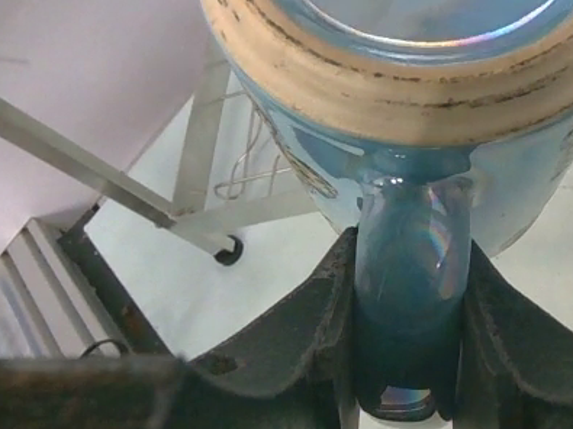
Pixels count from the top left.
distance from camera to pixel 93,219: 63.9 centimetres
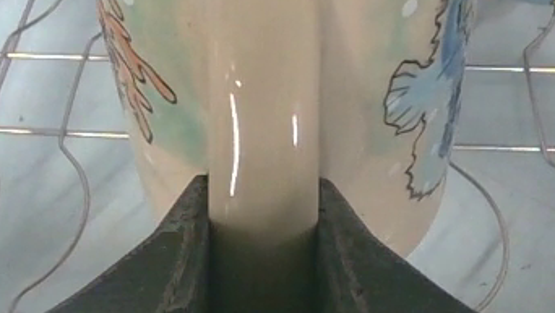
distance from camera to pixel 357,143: 14.3 centimetres
